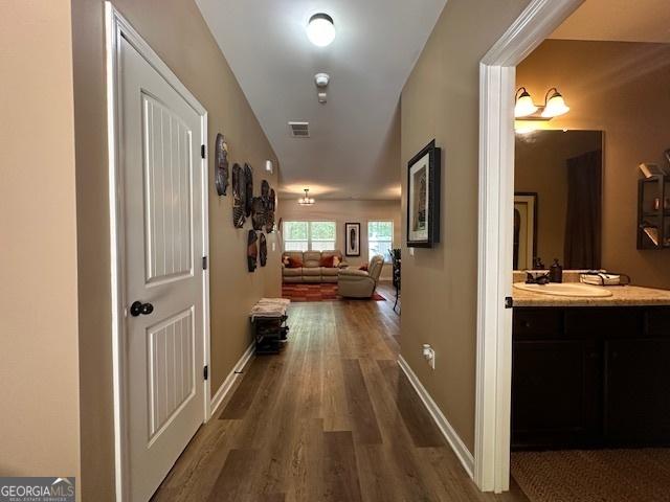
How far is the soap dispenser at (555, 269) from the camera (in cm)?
204.9
